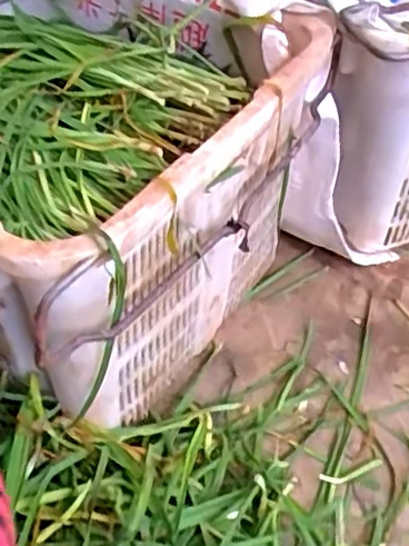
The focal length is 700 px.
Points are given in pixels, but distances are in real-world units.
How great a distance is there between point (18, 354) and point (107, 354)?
4.10 inches

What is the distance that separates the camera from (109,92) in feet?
2.30

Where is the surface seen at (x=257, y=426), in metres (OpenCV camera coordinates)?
(0.058, 0.171, 0.805)

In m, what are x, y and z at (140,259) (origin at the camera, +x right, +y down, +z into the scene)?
(-0.057, -0.012, 0.617)

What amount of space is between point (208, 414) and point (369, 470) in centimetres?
18.4

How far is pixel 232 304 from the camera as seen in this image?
913 mm

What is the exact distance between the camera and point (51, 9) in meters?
0.97

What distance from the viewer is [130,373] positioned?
72.0 centimetres

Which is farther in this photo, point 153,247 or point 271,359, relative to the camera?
point 271,359

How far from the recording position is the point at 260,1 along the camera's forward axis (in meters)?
0.77

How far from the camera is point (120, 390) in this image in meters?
0.72

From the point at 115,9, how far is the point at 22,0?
0.17 metres

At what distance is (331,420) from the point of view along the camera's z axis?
33.00 inches

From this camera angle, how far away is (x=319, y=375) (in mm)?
857

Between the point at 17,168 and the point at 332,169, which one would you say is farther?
the point at 332,169

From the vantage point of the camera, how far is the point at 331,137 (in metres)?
0.84

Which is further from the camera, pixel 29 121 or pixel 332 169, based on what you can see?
pixel 332 169

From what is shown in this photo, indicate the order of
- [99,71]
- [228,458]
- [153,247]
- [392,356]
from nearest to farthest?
1. [153,247]
2. [99,71]
3. [228,458]
4. [392,356]

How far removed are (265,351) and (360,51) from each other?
386 mm

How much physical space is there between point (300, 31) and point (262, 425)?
1.461ft

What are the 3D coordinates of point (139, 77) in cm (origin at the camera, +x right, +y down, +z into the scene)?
(-6.7, -20.2, 70.3)

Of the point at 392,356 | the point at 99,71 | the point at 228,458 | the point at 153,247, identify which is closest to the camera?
the point at 153,247

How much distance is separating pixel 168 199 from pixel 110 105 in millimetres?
197
